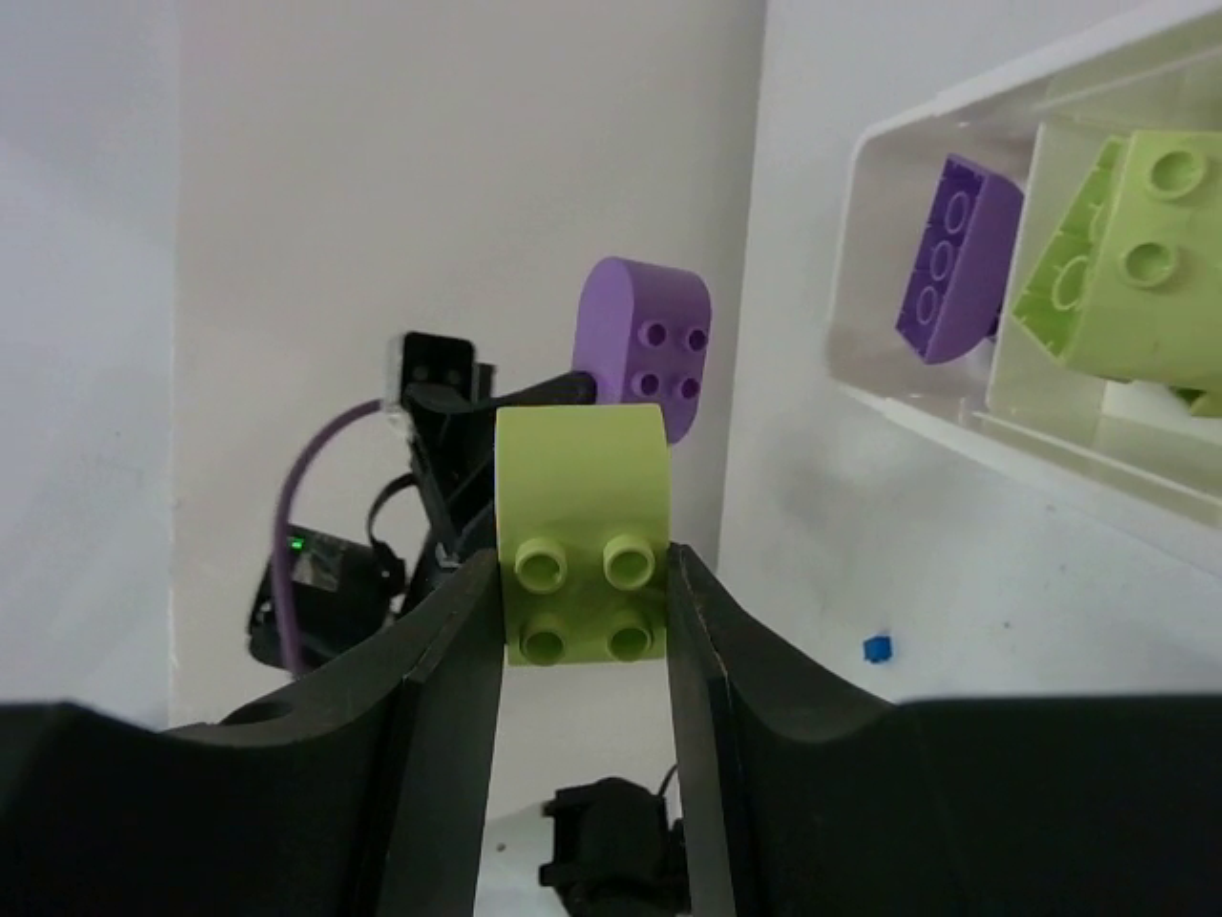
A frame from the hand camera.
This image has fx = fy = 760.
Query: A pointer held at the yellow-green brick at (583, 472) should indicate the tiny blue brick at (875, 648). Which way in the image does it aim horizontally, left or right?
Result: right
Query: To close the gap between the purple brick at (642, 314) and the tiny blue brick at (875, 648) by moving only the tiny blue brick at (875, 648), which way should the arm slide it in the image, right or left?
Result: left
